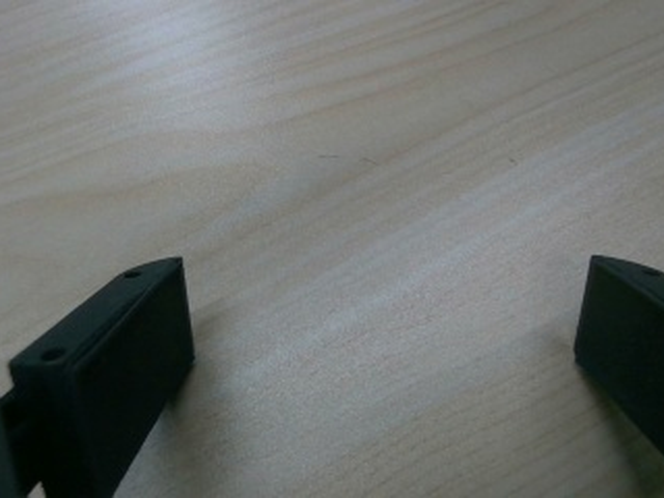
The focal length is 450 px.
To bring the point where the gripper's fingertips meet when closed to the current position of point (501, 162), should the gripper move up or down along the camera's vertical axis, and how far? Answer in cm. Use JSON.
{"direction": "up", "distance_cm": 3.1}

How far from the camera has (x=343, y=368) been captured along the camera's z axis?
10.3 centimetres

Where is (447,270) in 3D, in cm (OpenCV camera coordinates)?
(2.9, 0.5, 11.1)

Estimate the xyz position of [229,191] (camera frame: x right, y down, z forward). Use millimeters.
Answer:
(-28, -16, 124)

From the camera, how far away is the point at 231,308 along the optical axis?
11.0 cm

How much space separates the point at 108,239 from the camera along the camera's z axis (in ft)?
0.384

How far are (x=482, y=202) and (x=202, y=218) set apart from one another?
75 mm

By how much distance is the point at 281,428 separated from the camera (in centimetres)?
9.7

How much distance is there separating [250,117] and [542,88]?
9.1 cm

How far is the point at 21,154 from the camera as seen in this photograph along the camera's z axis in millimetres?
129

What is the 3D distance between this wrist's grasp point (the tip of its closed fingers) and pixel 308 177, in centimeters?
3.7

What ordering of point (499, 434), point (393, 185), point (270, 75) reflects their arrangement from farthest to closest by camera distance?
point (270, 75) → point (393, 185) → point (499, 434)

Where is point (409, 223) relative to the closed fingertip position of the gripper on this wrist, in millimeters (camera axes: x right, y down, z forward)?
(6, -13, 5)

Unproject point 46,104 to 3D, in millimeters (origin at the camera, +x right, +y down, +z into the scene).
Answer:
(-85, -43, 137)

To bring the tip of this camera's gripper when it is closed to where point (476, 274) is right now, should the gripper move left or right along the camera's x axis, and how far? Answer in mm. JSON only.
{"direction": "right", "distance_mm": 21}

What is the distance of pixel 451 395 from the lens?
99 millimetres

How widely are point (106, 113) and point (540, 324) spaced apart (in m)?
0.134

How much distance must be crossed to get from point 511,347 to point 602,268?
0.031m

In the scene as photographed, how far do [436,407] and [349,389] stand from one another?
2.0 centimetres

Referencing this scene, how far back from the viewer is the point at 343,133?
0.432 ft

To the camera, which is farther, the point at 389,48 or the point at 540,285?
the point at 389,48

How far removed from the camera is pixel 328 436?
0.316 ft

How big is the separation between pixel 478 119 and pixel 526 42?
0.041m

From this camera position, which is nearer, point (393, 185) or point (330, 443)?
point (330, 443)

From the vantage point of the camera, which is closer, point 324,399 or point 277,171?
point 324,399

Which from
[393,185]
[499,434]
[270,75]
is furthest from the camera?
[270,75]

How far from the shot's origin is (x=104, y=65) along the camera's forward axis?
0.473 ft
